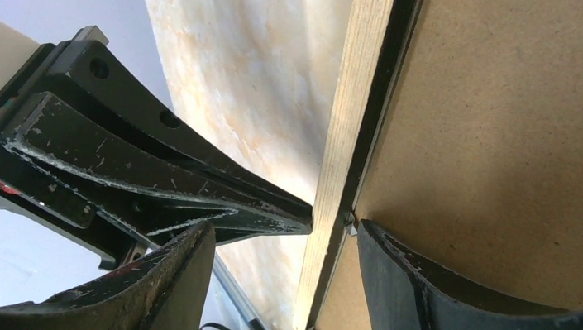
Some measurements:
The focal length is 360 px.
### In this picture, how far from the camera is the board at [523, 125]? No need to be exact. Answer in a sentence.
The depth of the board at [523, 125] is 0.08 m.

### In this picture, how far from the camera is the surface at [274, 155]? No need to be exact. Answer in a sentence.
The depth of the surface at [274, 155] is 0.23 m.

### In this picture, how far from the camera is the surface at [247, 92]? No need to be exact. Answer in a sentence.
The depth of the surface at [247, 92] is 0.24 m.

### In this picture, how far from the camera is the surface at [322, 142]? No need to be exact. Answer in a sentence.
The depth of the surface at [322, 142] is 0.18 m.

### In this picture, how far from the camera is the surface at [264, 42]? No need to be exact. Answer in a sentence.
The depth of the surface at [264, 42] is 0.19 m.

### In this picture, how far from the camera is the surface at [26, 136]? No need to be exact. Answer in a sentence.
The depth of the surface at [26, 136] is 0.12 m.

